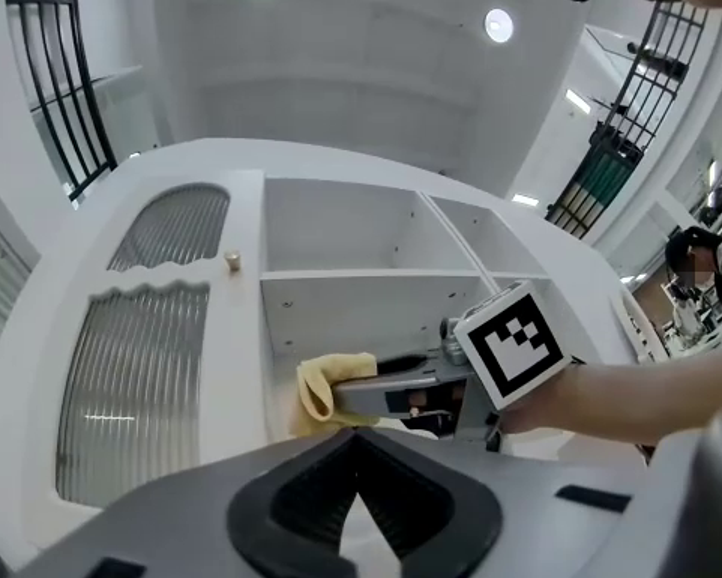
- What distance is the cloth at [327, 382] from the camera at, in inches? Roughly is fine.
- About 8 in.
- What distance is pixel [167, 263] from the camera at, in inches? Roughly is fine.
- About 10 in.
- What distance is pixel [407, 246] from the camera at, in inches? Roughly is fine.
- About 26 in.
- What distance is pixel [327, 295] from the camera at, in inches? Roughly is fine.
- About 13 in.
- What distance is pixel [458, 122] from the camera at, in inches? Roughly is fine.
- About 128 in.
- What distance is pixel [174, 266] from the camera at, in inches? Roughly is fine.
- About 10 in.
